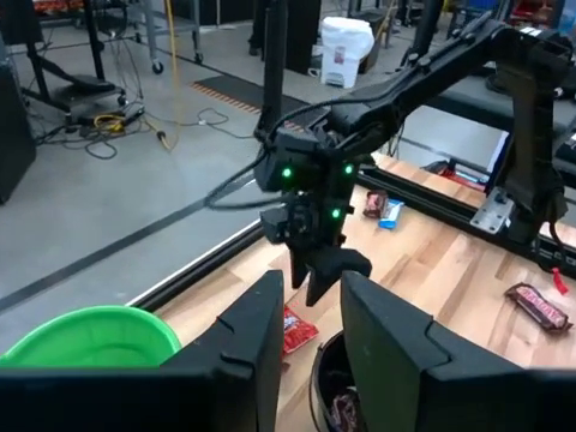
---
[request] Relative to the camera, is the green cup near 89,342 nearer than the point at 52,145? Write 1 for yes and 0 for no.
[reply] 1
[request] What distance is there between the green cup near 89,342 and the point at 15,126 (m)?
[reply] around 2.40 m
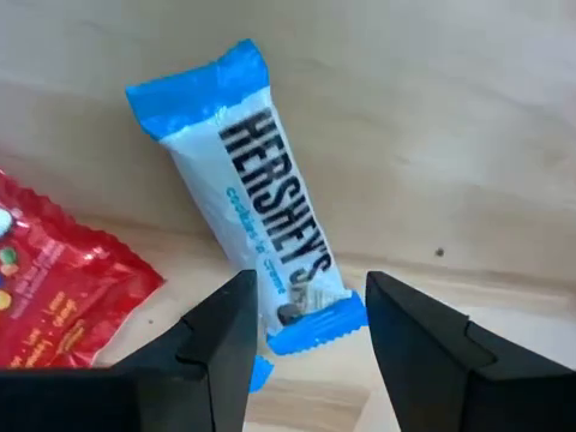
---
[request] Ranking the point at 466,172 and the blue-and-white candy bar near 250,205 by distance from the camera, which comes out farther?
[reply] the point at 466,172
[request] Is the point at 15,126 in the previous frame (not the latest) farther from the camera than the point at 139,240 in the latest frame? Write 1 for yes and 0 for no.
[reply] 1
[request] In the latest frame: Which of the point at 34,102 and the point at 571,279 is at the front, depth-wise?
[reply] the point at 34,102
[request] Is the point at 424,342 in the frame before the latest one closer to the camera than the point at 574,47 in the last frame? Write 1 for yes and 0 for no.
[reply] 1
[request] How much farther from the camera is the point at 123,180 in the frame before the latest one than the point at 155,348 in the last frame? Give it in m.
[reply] 2.33 m
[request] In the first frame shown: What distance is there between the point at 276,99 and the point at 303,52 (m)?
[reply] around 1.71 m
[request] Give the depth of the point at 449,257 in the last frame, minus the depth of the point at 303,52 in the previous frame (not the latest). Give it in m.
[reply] -4.19 m
